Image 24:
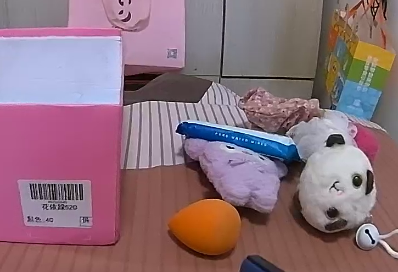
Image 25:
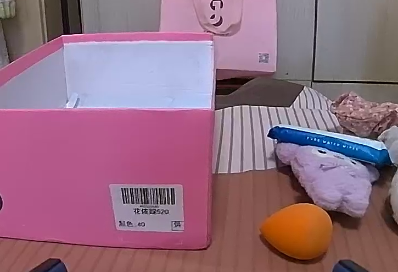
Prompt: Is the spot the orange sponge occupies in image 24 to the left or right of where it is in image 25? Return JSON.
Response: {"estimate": "left"}

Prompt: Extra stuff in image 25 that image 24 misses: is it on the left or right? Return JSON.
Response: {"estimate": "left"}

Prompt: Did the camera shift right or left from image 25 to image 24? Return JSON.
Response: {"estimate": "right"}

